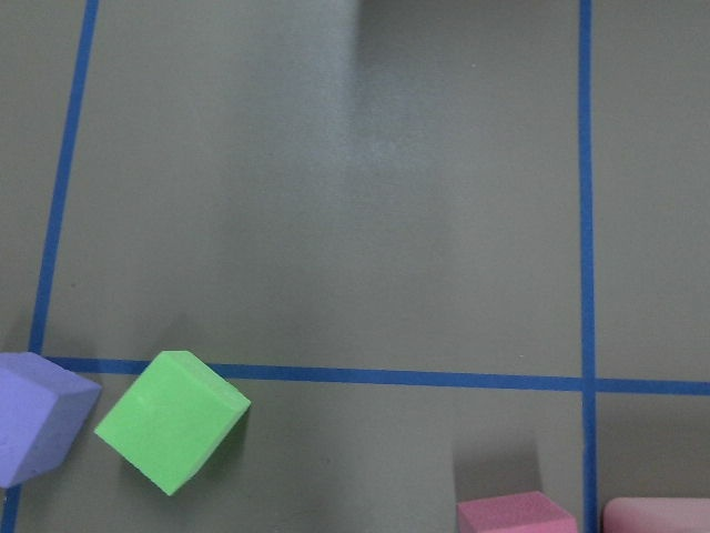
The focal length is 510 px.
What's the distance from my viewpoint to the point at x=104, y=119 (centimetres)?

approximately 39.6 cm

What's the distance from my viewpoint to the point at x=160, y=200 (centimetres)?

approximately 38.8 cm

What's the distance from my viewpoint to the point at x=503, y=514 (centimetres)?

approximately 31.5 cm

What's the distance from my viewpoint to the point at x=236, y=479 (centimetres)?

approximately 35.9 cm

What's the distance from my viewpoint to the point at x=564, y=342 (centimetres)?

approximately 37.9 cm

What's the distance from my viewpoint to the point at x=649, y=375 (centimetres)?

approximately 37.7 cm

